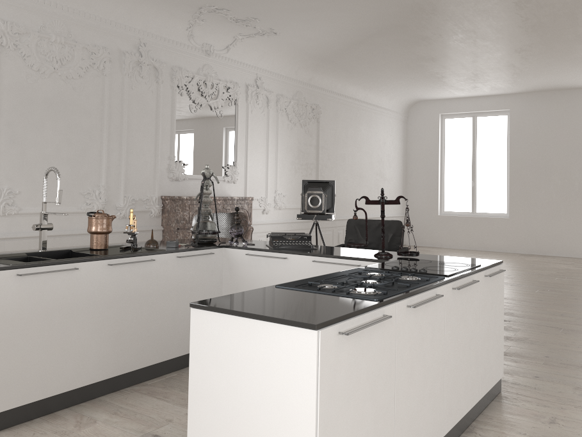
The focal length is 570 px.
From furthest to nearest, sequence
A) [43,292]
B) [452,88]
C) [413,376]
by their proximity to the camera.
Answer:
[452,88] > [43,292] > [413,376]

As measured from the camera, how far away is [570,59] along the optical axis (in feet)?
33.0

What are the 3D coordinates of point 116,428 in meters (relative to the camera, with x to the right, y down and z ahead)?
(-0.96, 1.16, 3.22)

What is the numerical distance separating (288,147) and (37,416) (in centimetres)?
767

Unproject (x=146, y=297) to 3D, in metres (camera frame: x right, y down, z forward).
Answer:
(-1.00, 0.54, 3.96)

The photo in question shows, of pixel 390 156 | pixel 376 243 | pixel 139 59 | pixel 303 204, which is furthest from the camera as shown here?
pixel 390 156

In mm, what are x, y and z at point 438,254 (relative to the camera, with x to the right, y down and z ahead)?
(3365, 799, 13026)

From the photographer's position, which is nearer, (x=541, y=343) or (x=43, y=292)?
(x=43, y=292)

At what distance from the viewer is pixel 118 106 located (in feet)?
23.7

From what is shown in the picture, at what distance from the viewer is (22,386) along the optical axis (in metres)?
3.24

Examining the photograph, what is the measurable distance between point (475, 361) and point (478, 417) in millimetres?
369

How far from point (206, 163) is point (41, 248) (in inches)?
193

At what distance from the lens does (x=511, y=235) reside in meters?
13.7

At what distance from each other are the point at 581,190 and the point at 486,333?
10.7 m

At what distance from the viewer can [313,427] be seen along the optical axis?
1935 mm

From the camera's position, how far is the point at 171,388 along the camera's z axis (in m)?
3.87

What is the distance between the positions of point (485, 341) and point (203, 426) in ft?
6.73

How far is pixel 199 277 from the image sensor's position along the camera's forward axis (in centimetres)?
439

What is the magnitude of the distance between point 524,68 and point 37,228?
9.83 metres

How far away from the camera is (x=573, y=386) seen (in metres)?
4.12

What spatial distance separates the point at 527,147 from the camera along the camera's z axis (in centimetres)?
1340

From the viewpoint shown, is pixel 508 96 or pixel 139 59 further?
pixel 508 96

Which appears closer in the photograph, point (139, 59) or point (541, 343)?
point (541, 343)
